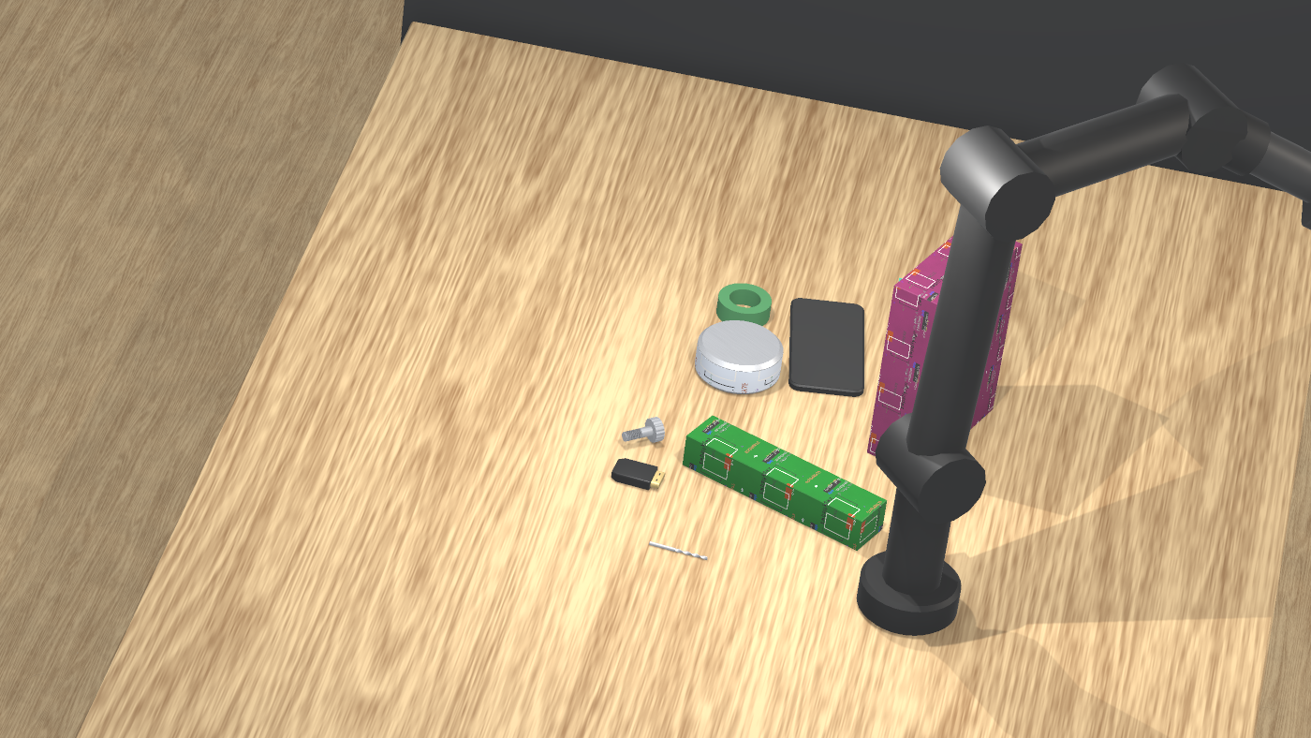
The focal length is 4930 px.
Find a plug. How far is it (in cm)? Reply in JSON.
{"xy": [637, 474], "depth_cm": 470.6}
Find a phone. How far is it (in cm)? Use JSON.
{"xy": [827, 347], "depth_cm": 491.6}
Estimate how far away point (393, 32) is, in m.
6.748
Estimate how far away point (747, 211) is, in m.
5.118
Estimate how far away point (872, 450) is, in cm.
478.7
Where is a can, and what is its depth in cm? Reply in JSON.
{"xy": [739, 357], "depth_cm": 484.0}
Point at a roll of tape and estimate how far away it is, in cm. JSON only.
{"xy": [743, 298], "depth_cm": 497.2}
